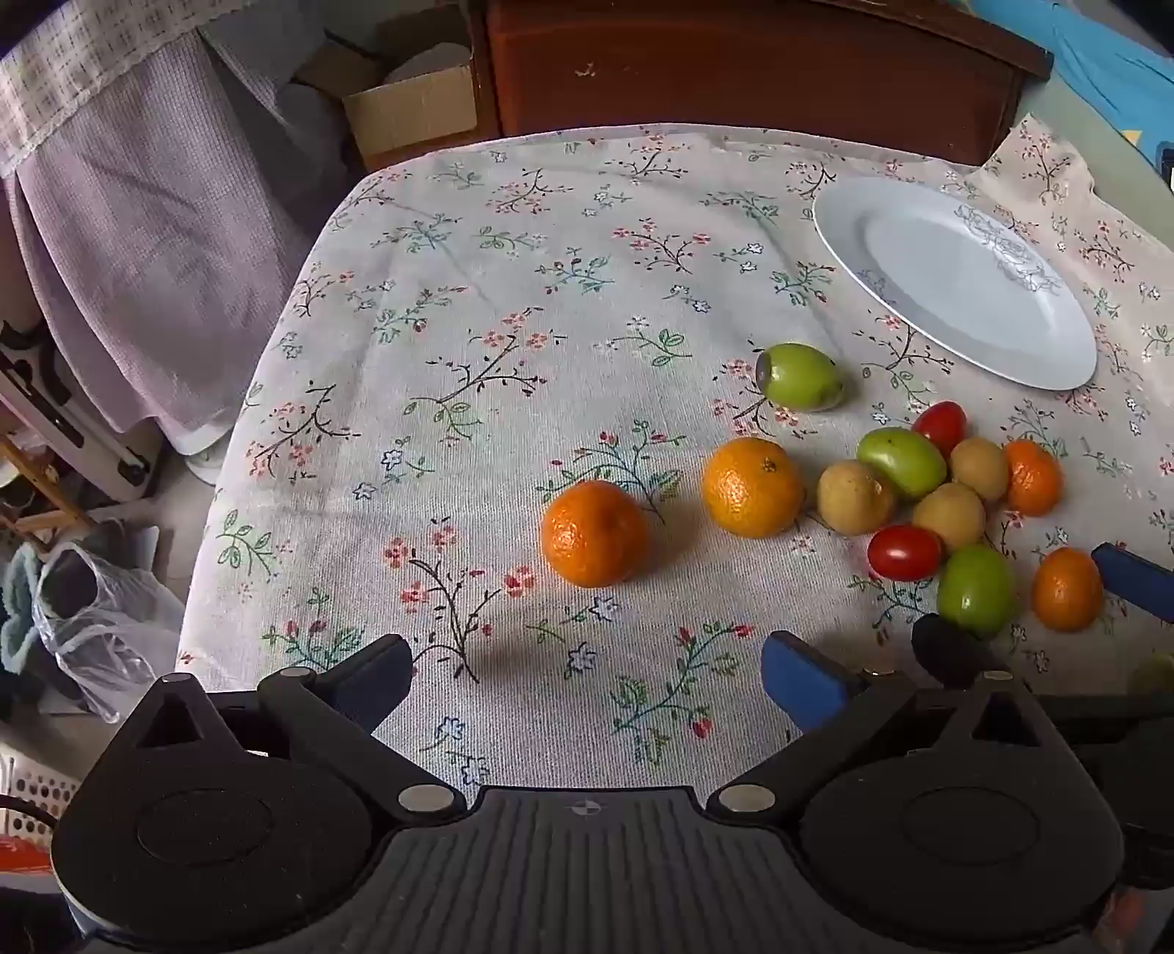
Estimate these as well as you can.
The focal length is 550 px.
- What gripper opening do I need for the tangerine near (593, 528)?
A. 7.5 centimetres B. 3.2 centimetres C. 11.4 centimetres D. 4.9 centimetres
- B
